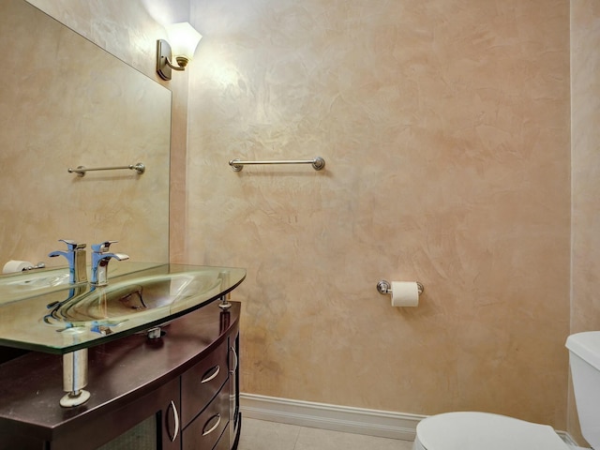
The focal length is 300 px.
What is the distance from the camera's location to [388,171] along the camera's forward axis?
4.81 feet

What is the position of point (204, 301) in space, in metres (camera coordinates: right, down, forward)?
(-0.27, 0.21, 0.84)

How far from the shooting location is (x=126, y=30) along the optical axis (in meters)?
1.26

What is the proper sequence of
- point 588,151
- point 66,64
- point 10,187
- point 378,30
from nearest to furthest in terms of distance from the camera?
1. point 10,187
2. point 66,64
3. point 588,151
4. point 378,30

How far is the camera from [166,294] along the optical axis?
101cm

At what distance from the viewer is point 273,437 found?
1475 millimetres

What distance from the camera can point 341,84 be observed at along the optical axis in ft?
4.94

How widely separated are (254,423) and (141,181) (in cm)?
134

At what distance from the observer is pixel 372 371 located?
4.87ft

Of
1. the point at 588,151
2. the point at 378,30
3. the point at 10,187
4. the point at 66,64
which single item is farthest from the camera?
the point at 378,30

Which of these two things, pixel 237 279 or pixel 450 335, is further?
pixel 450 335

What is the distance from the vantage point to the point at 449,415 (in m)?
1.11

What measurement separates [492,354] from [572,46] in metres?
1.41

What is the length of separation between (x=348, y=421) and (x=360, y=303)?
1.96 ft

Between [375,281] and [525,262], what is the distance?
67 centimetres

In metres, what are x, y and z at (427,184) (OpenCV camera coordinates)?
(0.61, -0.19, 1.43)

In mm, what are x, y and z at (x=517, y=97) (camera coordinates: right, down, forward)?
(988, -580, 1363)

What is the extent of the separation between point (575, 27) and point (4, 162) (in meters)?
2.18

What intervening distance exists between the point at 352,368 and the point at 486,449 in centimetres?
64

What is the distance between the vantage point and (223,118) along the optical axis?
1.64m

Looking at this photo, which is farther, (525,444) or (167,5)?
(167,5)

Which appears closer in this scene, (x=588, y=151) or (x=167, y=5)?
(x=588, y=151)

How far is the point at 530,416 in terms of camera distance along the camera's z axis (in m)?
1.37
